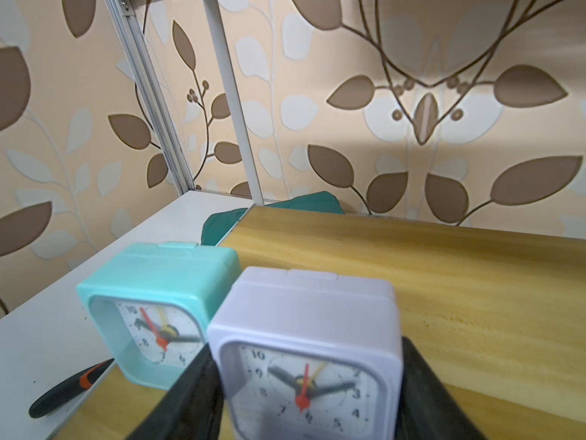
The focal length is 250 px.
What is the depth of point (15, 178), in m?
0.43
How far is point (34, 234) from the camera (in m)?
0.46
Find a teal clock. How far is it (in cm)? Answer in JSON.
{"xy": [153, 295], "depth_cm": 9.7}
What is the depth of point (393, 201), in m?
0.51
